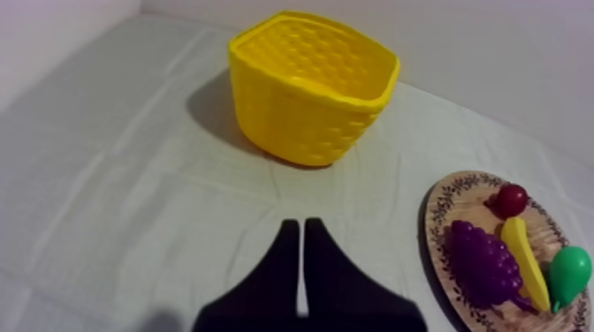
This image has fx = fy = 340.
### distance the point at (79,267) and the banana seen at (525,262)
Answer in a sentence.
The segment joining the point at (79,267) and the banana seen at (525,262) has a length of 48.3 centimeters.

### Work out how far the banana seen at (525,262) is from the camera's viewpoint. Answer in a sentence.
As far as I can tell, the banana seen at (525,262) is 34.3 centimeters from the camera.

### Tell me the distance between the camera and the point at (26,103). Answer in a sentence.
From where the picture was taken, the point at (26,103) is about 36.7 centimeters away.

### Out of the point at (79,267) and the point at (8,102), which is closer in? Answer in a sentence.
Comparing the point at (79,267) with the point at (8,102), the nearer to the camera is the point at (79,267).

### Which is nearest the camera out of the point at (79,126) and the point at (187,309)? Answer in a sentence.
The point at (79,126) and the point at (187,309) differ in depth, and the closer of them is the point at (187,309).

